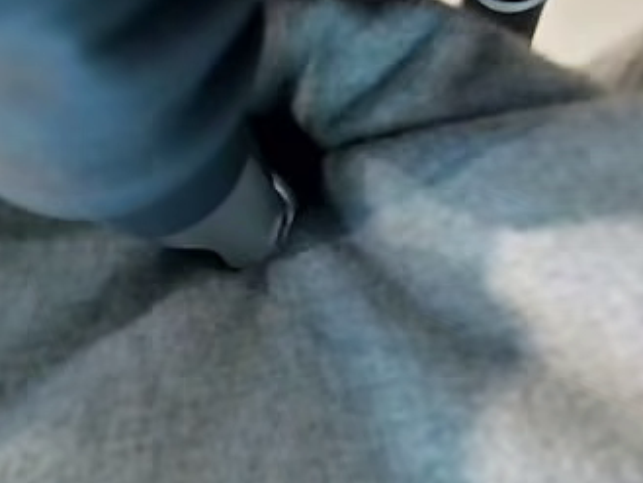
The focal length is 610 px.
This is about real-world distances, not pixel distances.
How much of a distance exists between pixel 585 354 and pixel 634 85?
0.053m

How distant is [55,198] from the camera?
77mm

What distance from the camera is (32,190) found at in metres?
0.076

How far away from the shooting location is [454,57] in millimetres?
87

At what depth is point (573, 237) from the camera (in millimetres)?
91

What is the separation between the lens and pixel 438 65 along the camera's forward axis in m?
0.088

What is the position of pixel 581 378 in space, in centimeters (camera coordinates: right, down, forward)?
(3.5, 1.8, 8.8)

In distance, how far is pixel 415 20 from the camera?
0.280 feet

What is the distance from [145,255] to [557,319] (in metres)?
0.061

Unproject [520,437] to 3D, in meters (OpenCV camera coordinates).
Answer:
(0.027, 0.026, 0.087)

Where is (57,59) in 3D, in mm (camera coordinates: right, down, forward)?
(-25, -17, 57)

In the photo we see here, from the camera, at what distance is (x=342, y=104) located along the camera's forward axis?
0.301 feet

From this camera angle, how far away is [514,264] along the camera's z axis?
0.094m

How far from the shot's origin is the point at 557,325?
0.299ft
